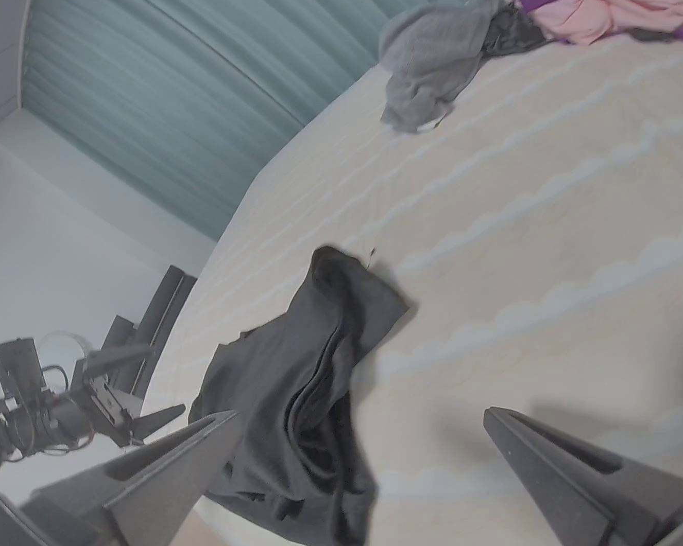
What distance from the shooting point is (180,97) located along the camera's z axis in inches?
57.33

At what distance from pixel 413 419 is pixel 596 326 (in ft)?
0.360

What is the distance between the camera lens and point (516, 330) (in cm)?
12.3

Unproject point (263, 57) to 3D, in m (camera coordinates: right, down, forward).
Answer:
(-0.453, -1.217, 1.244)

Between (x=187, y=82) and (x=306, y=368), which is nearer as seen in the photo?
(x=306, y=368)

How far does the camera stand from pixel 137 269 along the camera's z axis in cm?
214.0

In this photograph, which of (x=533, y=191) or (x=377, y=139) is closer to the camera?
(x=533, y=191)

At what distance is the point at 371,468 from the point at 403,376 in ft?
0.200

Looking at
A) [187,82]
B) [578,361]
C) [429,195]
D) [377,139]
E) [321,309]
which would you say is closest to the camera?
[578,361]

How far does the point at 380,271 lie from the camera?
0.759 ft

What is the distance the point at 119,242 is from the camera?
6.780 ft

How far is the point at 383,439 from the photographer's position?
0.145m

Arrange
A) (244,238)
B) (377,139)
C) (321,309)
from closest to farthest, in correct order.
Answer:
(321,309), (377,139), (244,238)

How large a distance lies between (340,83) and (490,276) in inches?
62.96

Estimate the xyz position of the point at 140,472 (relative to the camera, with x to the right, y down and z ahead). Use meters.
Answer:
(-0.049, 0.046, 0.045)

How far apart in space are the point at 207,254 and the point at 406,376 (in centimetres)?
277.9

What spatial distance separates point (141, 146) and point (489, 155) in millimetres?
2559

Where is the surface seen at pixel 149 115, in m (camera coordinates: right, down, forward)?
(-1.421, -1.166, 1.559)

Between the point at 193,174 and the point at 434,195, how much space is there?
232.5cm

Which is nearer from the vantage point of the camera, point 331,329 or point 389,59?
point 331,329

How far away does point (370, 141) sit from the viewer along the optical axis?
43.1 centimetres

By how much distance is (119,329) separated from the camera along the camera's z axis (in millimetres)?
1869

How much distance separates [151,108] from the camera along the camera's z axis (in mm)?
1518
